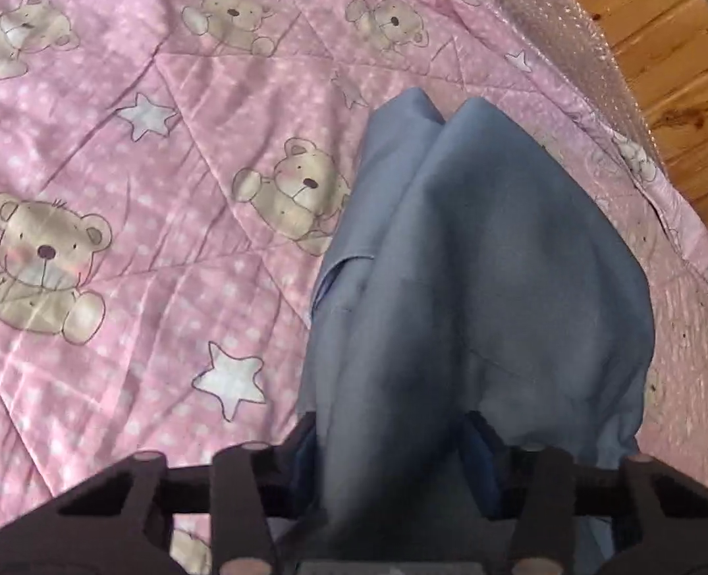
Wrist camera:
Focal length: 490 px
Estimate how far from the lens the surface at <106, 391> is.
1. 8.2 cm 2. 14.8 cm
2. 14.8 cm

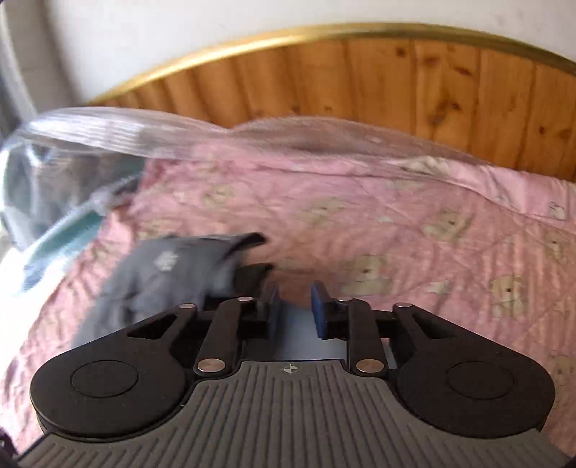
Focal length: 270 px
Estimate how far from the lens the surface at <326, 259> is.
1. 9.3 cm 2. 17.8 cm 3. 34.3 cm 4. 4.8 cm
3. 34.3 cm

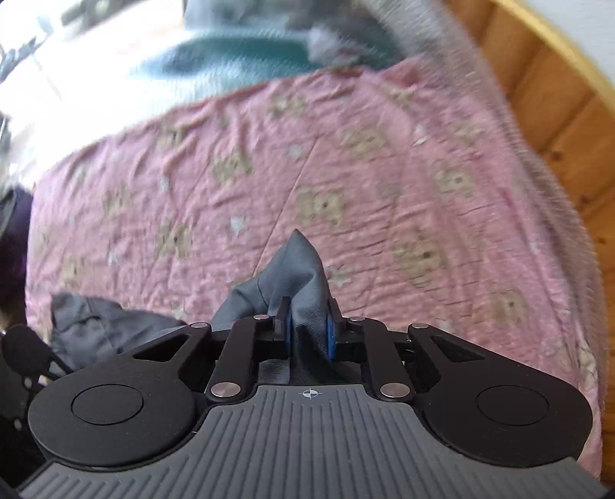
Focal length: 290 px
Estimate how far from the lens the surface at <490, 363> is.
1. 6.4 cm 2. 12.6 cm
1. 6.4 cm

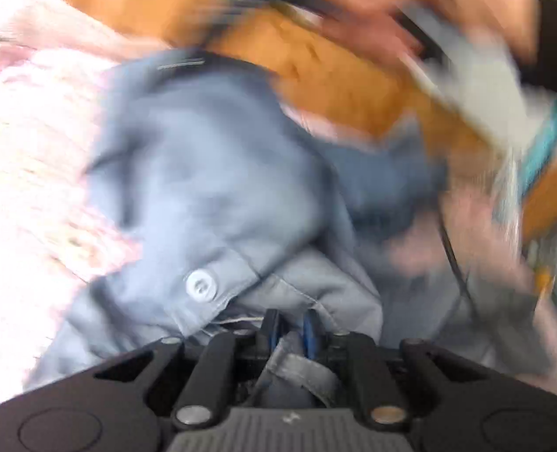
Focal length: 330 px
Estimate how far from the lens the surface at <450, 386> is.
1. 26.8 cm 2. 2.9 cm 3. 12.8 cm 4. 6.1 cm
4. 6.1 cm

